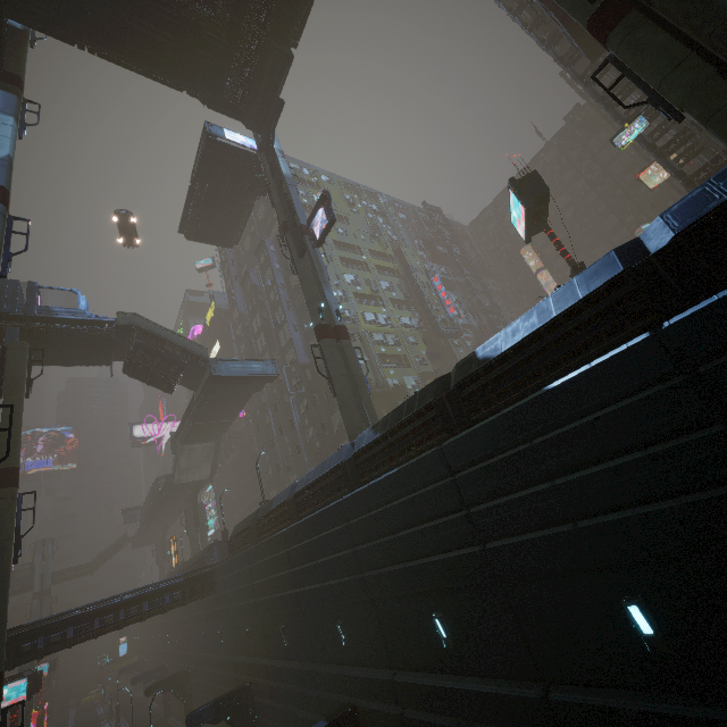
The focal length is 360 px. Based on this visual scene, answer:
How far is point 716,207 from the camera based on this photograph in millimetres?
6488

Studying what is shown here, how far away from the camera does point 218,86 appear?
1026 inches

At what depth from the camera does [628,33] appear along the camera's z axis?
10773 mm

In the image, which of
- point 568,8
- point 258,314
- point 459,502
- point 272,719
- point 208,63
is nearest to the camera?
point 459,502

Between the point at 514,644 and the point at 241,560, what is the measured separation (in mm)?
19479

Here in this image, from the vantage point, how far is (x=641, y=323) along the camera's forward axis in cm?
727

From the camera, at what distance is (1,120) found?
57.3 ft

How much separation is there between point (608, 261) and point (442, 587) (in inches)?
384

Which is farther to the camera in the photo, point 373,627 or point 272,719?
point 272,719

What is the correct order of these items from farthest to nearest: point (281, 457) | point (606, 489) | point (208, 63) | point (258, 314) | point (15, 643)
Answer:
point (258, 314) > point (281, 457) > point (208, 63) > point (15, 643) > point (606, 489)

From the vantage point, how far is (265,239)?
45844 mm

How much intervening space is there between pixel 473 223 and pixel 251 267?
2057 inches

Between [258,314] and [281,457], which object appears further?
[258,314]

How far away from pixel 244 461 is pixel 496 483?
5333cm

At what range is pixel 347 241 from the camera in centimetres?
5012

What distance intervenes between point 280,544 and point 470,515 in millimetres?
12800

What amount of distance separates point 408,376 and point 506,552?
33.3 meters

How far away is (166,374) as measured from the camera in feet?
94.9

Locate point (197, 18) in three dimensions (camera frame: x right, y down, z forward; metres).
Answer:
(-10.41, -21.56, 22.73)

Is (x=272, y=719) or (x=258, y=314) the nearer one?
(x=272, y=719)

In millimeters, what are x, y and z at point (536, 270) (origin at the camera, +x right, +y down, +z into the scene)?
(30887, -16507, 64812)

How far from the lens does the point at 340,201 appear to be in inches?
2165

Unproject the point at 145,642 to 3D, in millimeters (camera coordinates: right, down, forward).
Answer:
(-33999, 43586, 56812)
